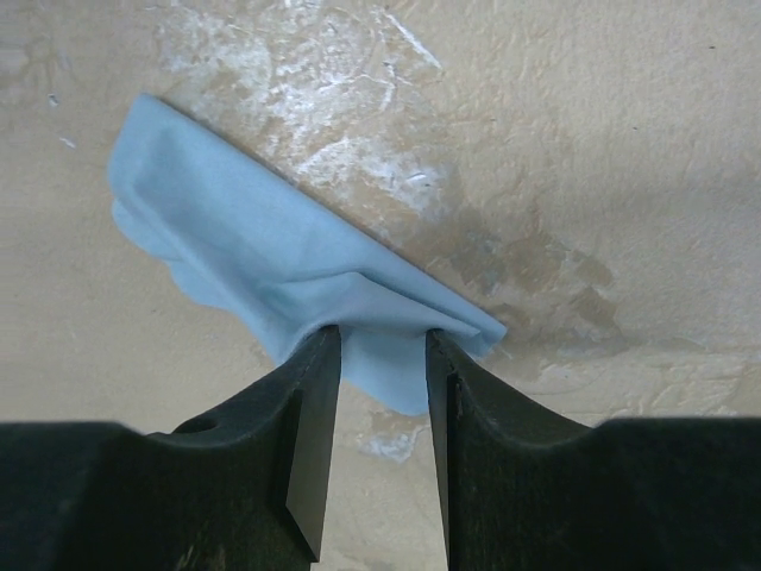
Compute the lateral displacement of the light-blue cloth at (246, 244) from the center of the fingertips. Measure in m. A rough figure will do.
0.05 metres left, more or less.
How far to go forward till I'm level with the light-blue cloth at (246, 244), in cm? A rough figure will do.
I'd say 3 centimetres.
